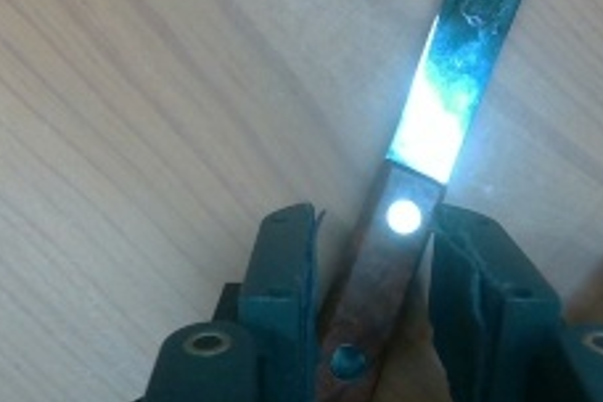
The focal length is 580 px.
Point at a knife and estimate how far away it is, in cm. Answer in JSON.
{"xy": [361, 313], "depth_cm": 8.8}
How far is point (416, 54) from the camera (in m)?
0.117
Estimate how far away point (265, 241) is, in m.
0.084
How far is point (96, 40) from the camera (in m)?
0.113
